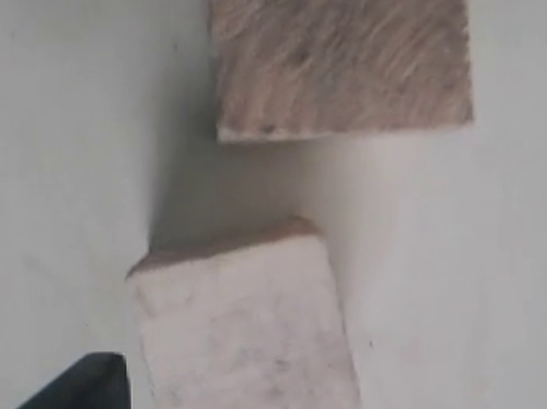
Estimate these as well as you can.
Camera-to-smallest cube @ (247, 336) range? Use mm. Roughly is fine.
It's roughly 144 millimeters from the lens.
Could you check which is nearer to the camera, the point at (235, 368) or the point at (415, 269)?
The point at (235, 368) is the nearer one.
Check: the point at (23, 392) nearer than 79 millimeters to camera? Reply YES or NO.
NO.
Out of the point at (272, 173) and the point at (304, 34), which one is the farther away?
The point at (272, 173) is further away.
